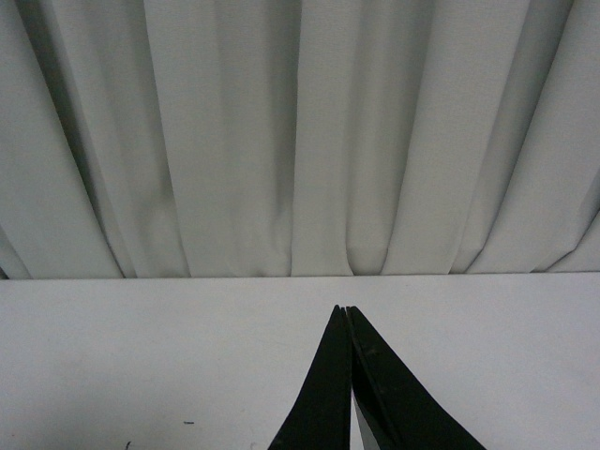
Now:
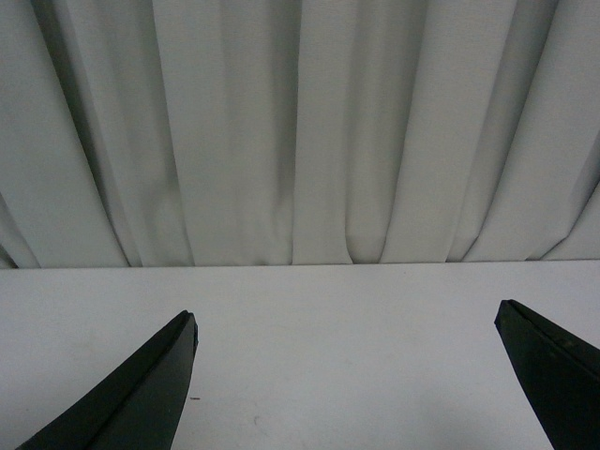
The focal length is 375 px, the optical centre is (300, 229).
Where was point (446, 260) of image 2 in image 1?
[450, 271]
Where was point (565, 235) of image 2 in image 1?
[573, 247]
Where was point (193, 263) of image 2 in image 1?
[189, 275]
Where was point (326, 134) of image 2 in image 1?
[327, 144]
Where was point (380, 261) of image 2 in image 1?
[381, 272]
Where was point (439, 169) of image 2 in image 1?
[444, 180]
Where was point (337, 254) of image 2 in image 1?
[338, 266]
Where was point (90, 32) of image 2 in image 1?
[78, 38]
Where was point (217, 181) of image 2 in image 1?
[213, 192]
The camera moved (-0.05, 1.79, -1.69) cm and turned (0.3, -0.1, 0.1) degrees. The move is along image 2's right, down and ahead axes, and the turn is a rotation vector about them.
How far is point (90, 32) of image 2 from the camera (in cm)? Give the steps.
Match in image 1: (78, 38)
Lens distortion: small
Corrected for the turn = (78, 38) rotated by (-0.3, 0.1, -0.1) degrees = (79, 41)
Disparity in x = 79 - 90 = -11 px
Pixels from centre = 79 - 300 = -221 px
Depth = (focal length * move right - pixels from centre * move ahead) / disparity = (375 * (-0.05) - (-221) * (-1.69)) / (-11) = (-18.75 - 373.49) / (-11) = -392.24 / (-11) = 35.7 cm
